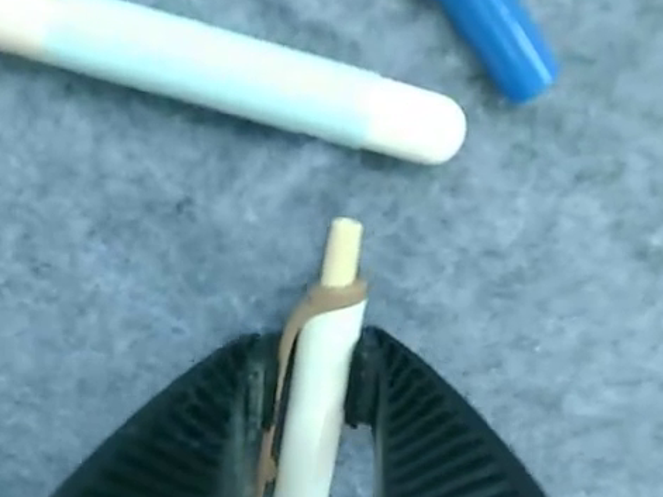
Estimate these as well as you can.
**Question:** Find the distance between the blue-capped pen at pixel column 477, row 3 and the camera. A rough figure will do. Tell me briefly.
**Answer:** About 9 centimeters from the camera.

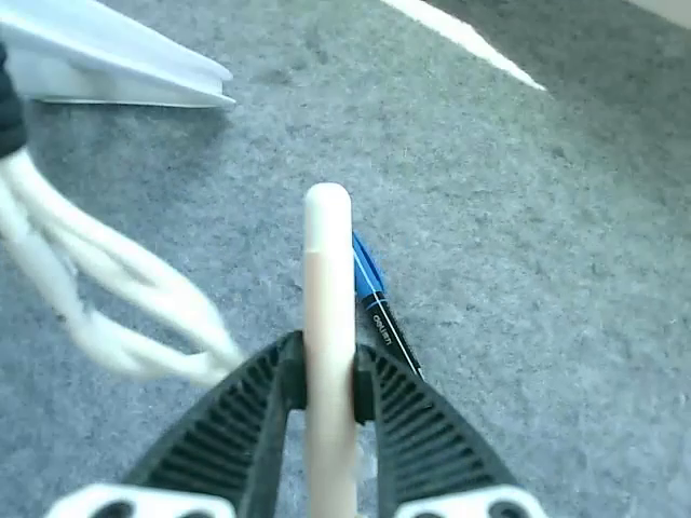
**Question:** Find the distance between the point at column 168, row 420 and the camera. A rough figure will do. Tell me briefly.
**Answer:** About 21 centimeters from the camera.

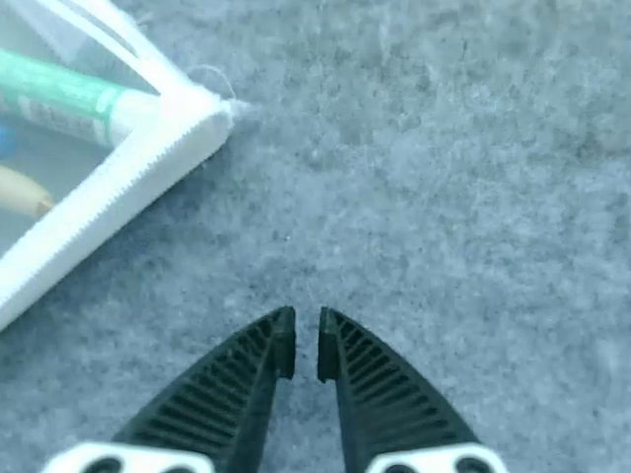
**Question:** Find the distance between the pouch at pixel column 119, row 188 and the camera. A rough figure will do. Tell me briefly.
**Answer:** About 12 centimeters from the camera.

